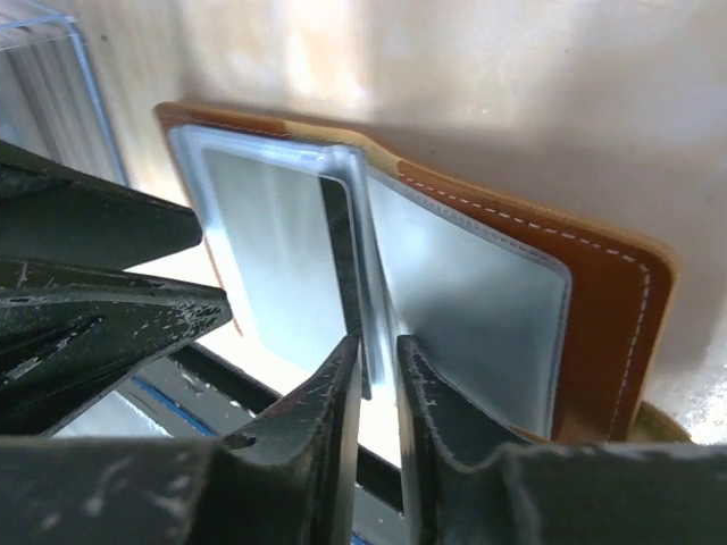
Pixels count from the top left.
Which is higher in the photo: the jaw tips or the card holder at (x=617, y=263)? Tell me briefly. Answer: In the photo, the card holder at (x=617, y=263) appears higher than the jaw tips.
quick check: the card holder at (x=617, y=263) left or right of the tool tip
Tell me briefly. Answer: Right for the card holder at (x=617, y=263).
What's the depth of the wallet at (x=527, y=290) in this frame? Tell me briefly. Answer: It's roughly 0.109 meters from the lens.
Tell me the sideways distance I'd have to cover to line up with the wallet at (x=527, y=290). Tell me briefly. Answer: Around 0.034 meters to the right.
